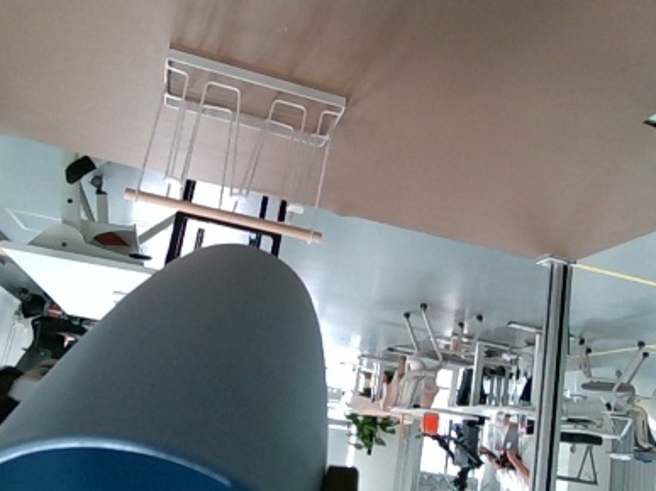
Between the spot at (261,258) and the spot at (56,95), the one closer to the camera is the spot at (261,258).
Subtracting the depth of the spot at (144,339) from that of the spot at (372,205) gives 108.5 centimeters.
Seen from the camera, the spot at (553,105) lies at a depth of 78.3 centimeters.
From the viewpoint of this photo, the spot at (421,159) is 99.4 centimeters away.
